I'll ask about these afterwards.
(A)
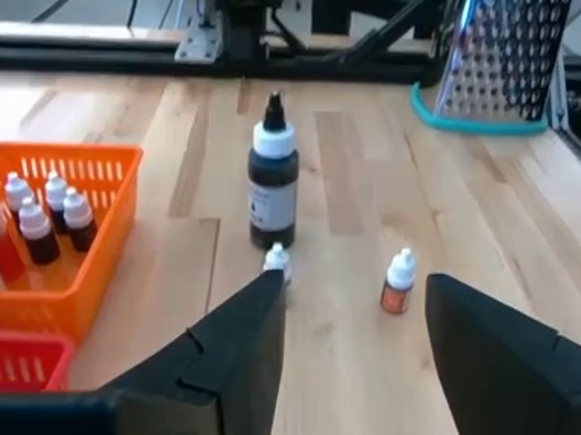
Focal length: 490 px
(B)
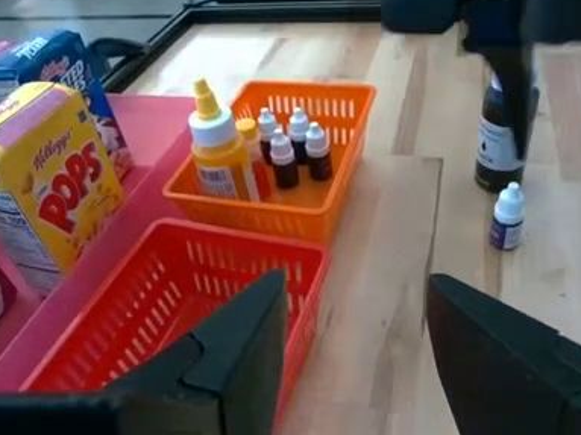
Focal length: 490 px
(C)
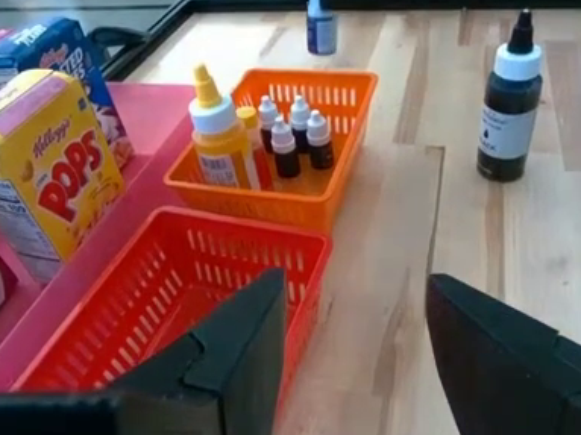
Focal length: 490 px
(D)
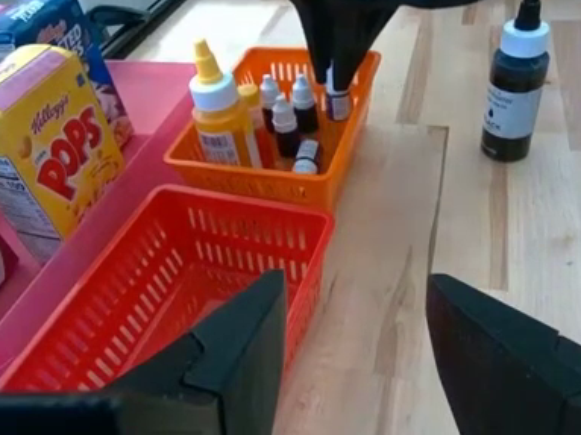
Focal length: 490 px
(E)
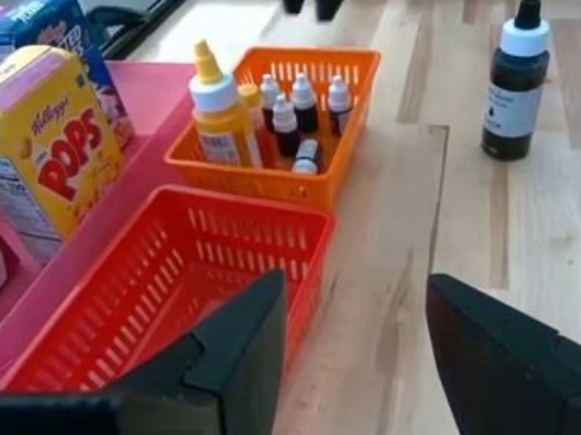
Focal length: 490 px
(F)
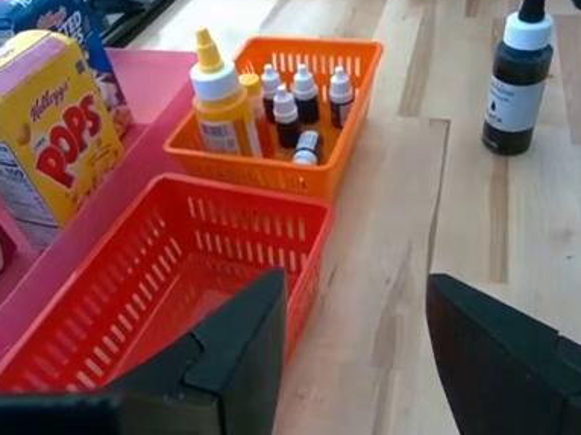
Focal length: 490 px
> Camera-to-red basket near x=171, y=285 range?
30.5 cm
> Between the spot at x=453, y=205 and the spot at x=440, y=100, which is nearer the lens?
the spot at x=453, y=205
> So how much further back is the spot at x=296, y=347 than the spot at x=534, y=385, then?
20.5 cm
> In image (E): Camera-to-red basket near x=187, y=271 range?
31.5 cm
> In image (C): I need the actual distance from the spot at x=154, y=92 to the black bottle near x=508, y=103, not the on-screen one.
26.9 cm
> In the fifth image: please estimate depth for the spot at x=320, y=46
51.6 cm
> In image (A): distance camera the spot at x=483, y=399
7.8 cm
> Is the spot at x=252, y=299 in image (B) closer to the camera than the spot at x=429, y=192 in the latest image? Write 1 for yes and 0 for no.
1
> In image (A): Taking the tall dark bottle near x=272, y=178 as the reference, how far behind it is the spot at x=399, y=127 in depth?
20.2 cm
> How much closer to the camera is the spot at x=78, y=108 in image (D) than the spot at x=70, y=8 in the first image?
278.2 cm
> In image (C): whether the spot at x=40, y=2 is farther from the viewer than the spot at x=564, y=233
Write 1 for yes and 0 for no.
1
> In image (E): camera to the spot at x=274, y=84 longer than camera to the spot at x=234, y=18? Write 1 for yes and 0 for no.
0
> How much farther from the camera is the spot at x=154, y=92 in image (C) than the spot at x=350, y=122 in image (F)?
9.1 cm
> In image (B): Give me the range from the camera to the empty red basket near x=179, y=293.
31.7 cm
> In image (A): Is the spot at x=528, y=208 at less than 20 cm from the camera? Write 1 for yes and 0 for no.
0
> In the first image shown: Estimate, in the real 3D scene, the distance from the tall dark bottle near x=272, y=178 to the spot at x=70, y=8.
332.2 cm
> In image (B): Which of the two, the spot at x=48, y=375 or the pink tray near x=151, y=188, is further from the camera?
the pink tray near x=151, y=188
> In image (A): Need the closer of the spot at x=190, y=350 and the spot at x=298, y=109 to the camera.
the spot at x=190, y=350
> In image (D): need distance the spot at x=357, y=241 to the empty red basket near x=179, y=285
11.6 cm
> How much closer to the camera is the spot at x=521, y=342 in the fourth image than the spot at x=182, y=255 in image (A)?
29.6 cm
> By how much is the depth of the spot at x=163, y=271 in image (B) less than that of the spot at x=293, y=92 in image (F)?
8.0 cm
